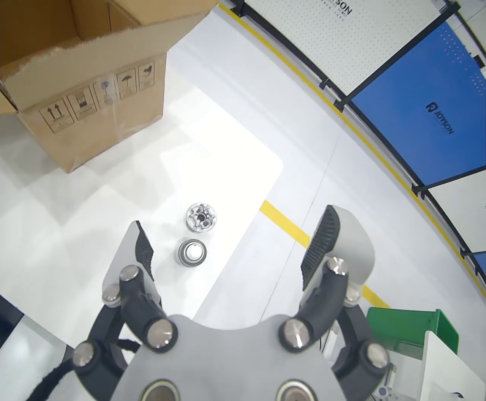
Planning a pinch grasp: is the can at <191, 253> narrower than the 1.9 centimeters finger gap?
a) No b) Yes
a

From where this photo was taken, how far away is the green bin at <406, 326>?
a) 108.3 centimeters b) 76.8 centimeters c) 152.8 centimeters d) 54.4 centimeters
a

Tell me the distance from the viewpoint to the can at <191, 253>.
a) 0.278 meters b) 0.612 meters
a

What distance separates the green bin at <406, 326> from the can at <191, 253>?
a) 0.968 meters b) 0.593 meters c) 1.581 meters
c

